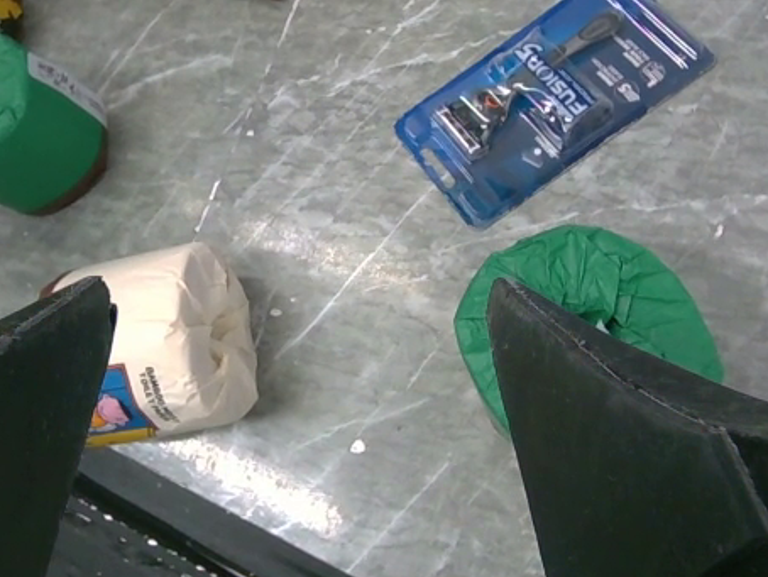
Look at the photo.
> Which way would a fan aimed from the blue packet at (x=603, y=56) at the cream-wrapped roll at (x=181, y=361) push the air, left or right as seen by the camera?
left
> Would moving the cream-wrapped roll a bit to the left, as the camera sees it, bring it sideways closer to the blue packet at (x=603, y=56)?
no
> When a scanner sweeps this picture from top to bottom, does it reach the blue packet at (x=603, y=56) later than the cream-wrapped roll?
no
